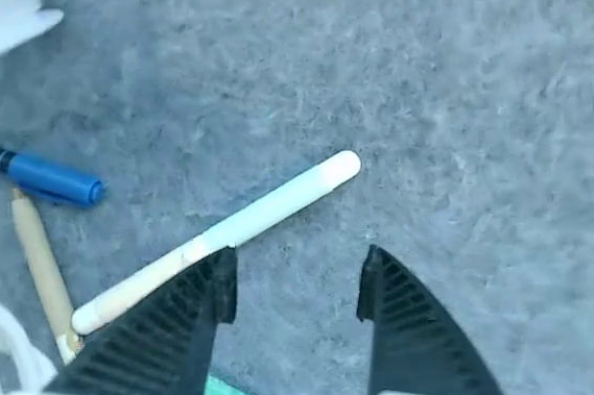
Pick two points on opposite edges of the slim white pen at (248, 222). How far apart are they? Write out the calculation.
Real span ≈ 14.7 cm
Opposite edges: (73, 326), (358, 158)
Span in pixels = √((358 - 73)² + (326 - 158)²) = 331 px
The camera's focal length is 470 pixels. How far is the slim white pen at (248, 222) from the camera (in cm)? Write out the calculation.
Depth = focal length × real span / span in pixels = 470 × 14.7 / 331 = 20.9 cm
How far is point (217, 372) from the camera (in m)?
0.208
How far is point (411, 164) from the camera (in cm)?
19.4
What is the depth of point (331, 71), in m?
0.199
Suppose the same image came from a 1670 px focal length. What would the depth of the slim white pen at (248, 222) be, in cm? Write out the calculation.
Depth = focal length × real span / span in pixels = 1670 × 14.7 / 331 = 74.2 cm
